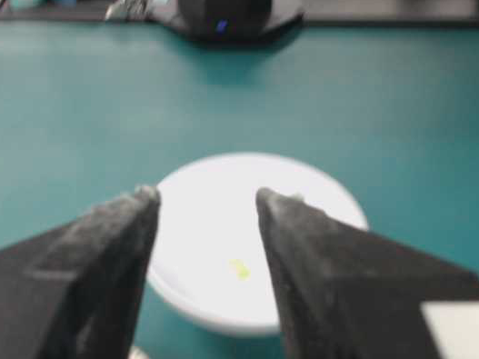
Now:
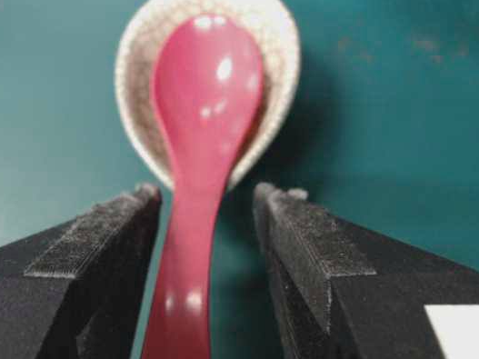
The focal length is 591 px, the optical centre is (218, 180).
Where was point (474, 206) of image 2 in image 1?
out of view
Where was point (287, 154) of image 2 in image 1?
out of view
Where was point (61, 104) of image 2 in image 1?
out of view
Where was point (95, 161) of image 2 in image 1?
out of view
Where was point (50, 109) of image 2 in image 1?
out of view
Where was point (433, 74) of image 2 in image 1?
out of view
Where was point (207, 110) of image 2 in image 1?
out of view
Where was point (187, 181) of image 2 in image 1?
out of view
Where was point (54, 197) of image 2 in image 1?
out of view
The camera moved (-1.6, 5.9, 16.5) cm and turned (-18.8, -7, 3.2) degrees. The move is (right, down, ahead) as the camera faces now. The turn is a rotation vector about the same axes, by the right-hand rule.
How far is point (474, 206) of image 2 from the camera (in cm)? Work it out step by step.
Same point in image 1: out of view, so can't triangulate
Estimated depth ≈ 18.2 cm
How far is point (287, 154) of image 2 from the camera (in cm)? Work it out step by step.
Same point in image 1: out of view, so can't triangulate
Estimated depth ≈ 20.0 cm
